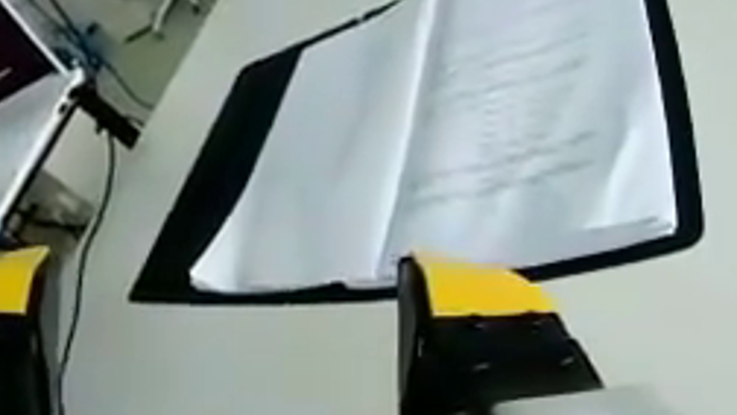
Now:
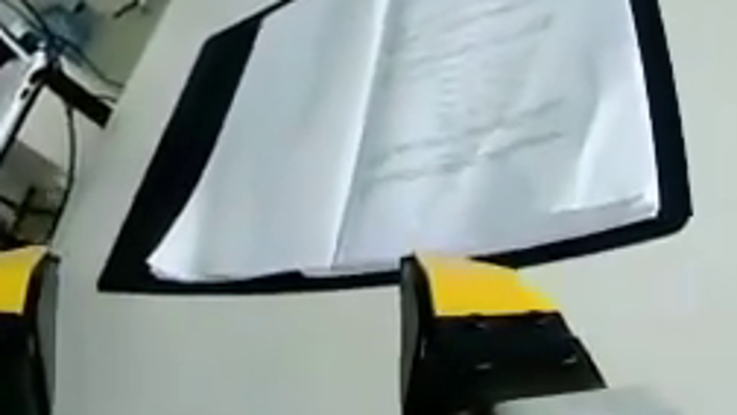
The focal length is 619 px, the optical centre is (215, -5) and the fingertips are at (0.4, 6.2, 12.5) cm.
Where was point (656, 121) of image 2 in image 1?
[674, 149]
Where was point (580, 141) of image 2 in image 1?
[609, 168]
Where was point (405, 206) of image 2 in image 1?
[447, 224]
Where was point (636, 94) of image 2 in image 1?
[657, 127]
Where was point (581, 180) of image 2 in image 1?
[609, 202]
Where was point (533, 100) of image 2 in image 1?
[568, 131]
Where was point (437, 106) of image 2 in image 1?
[478, 136]
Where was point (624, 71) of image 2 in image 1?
[648, 106]
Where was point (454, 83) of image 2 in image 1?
[495, 115]
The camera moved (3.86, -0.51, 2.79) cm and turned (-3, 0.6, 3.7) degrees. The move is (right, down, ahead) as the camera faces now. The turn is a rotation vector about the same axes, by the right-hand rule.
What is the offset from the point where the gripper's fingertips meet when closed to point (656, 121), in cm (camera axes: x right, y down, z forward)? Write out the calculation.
In image 1: (674, 149)
Lens distortion: too large to triangulate
Estimated depth ≈ 22.7 cm
Right of the camera ≈ 20.2 cm
Down from the camera ≈ 5.8 cm
From the fingertips = (right, down, depth) - fingertips = (20.2, 5.8, 22.7) - (0.4, 6.2, 12.5) = (19.8, -0.4, 10.2) cm
If I closed now, would that point be between the fingertips? no
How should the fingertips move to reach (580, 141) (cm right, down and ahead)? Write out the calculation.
In image 1: (609, 168)
Lens distortion: too large to triangulate
Estimated depth ≈ 25.0 cm
Right of the camera ≈ 17.2 cm
Down from the camera ≈ 6.9 cm
From the fingertips = (right, down, depth) - fingertips = (17.2, 6.9, 25.0) - (0.4, 6.2, 12.5) = (16.8, 0.7, 12.5) cm
If I closed now, would that point be between the fingertips? no
